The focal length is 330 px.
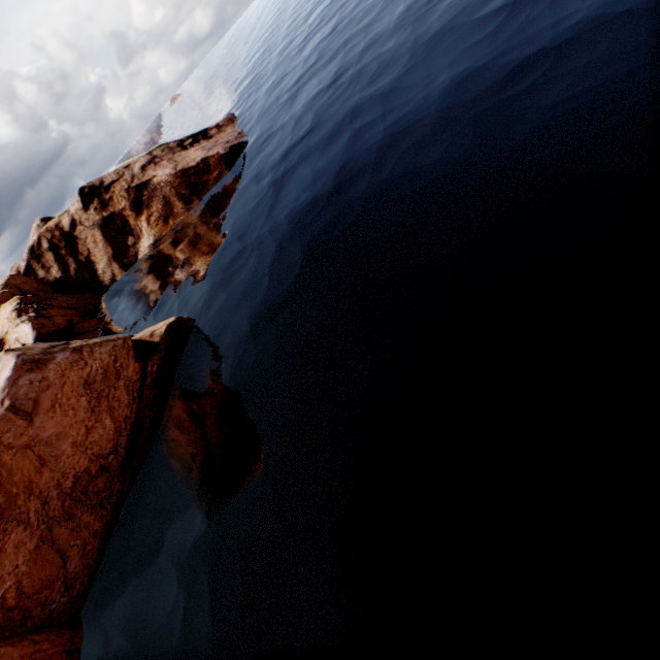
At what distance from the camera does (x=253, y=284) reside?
21.5 meters

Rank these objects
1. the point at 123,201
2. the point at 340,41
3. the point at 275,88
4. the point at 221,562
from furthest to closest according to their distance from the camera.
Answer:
the point at 275,88, the point at 123,201, the point at 340,41, the point at 221,562

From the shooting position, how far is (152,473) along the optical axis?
17.5 metres

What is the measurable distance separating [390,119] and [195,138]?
39.9 meters

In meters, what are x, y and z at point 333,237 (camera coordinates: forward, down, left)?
(18.48, -5.17, -0.20)

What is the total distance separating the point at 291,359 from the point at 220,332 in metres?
7.58

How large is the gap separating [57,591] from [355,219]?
882 inches

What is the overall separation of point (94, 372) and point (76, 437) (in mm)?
3047

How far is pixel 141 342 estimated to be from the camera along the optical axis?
63.7 feet

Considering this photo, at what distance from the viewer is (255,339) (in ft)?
59.1

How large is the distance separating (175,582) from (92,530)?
642cm

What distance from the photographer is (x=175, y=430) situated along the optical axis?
18.2 m

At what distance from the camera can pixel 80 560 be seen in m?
15.4

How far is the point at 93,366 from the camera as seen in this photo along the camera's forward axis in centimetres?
1596

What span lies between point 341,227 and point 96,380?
14763mm

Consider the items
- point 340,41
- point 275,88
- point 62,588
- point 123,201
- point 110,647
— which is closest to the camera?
point 110,647

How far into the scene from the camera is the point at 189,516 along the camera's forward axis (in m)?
14.2

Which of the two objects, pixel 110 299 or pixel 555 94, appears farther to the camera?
pixel 110 299

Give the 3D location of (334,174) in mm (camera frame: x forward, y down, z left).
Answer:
(22359, -10516, -314)

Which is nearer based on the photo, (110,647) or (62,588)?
(110,647)

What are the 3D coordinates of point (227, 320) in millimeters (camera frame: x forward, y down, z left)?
(21078, -626, 6554)

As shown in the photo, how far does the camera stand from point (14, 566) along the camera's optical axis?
44.0 ft

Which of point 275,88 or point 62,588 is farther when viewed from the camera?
point 275,88
